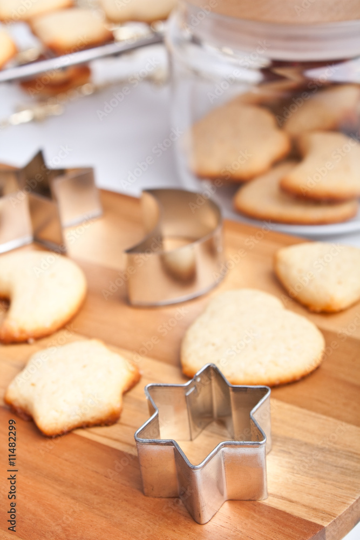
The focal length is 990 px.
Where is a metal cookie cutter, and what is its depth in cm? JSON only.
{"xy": [223, 460], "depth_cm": 33.8}
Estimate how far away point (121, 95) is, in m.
0.62
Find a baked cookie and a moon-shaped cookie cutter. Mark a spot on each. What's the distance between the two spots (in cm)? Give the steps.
Baked cookie: pixel (252, 339), depth ~ 38.7 cm
Moon-shaped cookie cutter: pixel (175, 249), depth ~ 43.5 cm
Offset across the image ~ 4.7 cm
Depth offset = 43.5 - 38.7 = 4.8 cm
Straight-line distance = sqrt(offset across the image**2 + depth offset**2) = sqrt(4.7**2 + 4.8**2) = 6.7 cm
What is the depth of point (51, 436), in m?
0.37
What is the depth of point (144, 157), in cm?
55.8
